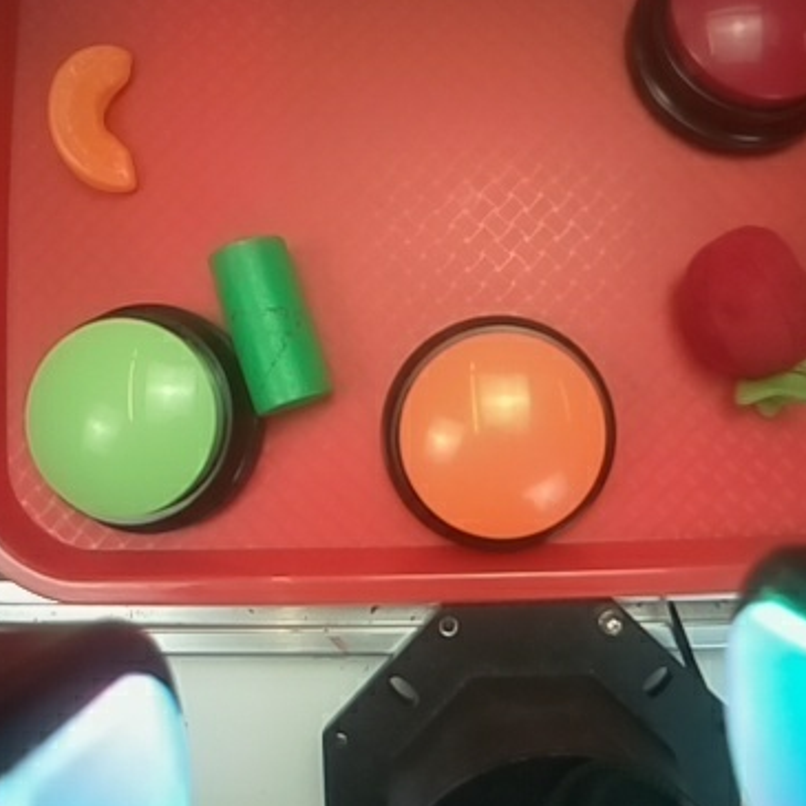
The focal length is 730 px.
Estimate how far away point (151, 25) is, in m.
0.299
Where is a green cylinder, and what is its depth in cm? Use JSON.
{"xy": [272, 323], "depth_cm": 27.1}
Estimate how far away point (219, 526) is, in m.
0.289
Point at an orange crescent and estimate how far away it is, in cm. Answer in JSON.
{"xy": [96, 115], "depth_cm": 28.8}
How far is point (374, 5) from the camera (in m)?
0.301
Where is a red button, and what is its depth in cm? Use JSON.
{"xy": [743, 20], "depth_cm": 26.5}
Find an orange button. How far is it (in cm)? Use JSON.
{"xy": [500, 431], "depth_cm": 25.6}
